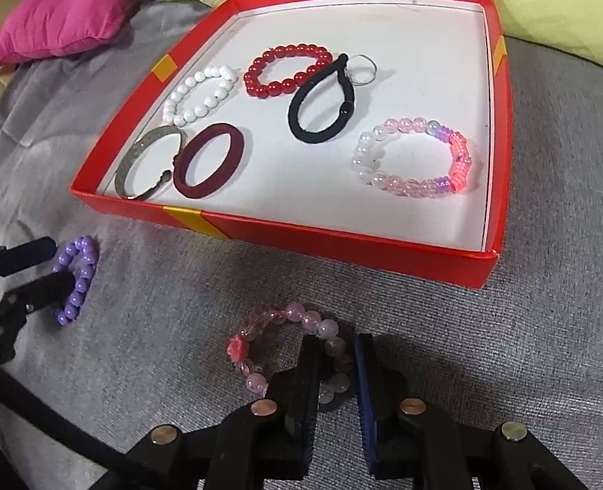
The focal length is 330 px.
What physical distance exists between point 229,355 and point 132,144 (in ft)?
0.631

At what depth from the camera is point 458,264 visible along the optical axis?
102 mm

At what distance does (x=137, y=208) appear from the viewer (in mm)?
163

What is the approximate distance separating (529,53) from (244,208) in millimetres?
251

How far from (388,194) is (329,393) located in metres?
0.088

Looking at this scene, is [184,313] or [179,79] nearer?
[184,313]

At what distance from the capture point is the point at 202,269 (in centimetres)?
15.6

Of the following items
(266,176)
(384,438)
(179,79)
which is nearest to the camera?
(384,438)

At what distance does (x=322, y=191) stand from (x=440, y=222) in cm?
5.6

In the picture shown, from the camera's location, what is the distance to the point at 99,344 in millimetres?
154

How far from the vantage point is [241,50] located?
0.824 ft

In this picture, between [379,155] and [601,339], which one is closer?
[601,339]

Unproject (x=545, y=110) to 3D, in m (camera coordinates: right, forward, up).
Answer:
(0.151, 0.152, 0.089)

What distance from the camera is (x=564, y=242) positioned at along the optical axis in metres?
0.115

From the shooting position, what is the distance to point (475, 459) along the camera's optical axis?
5.7 centimetres

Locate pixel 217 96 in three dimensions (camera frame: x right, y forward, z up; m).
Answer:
(-0.062, 0.214, 0.106)

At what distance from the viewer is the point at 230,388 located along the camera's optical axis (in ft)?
0.410

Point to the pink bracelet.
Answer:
[296,312]
